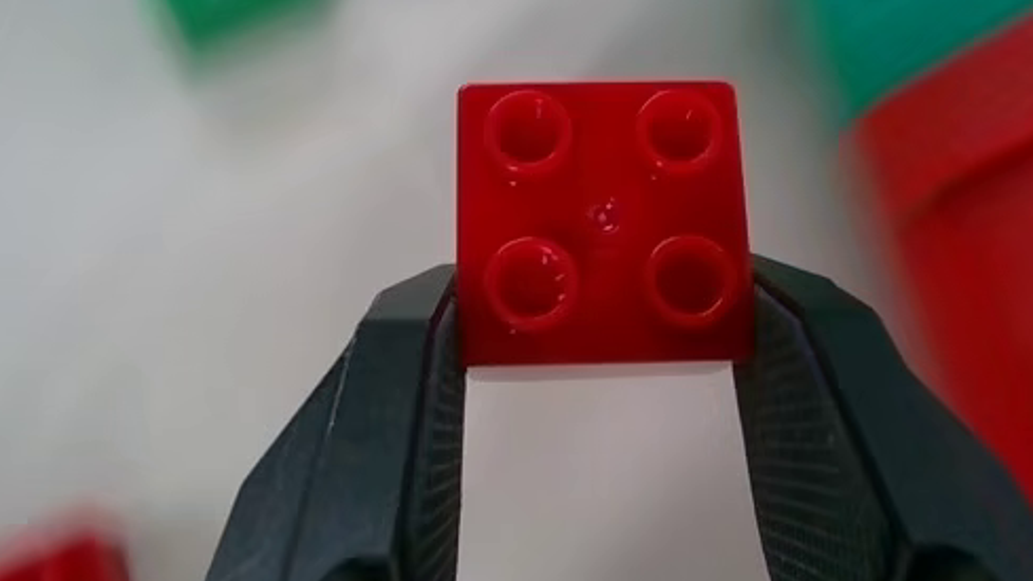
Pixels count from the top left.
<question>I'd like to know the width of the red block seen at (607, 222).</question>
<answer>about 0.032 meters</answer>
